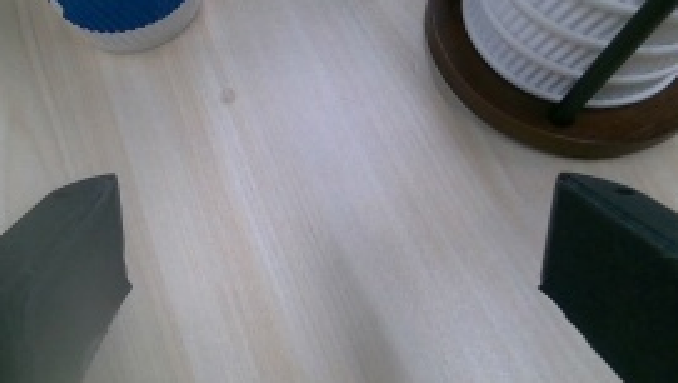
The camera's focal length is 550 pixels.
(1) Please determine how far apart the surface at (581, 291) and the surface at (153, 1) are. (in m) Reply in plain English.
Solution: Straight line: 0.161 m.
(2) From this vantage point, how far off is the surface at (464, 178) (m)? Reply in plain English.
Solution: Somewhere near 0.194 m.
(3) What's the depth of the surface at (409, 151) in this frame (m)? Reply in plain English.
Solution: About 0.196 m.
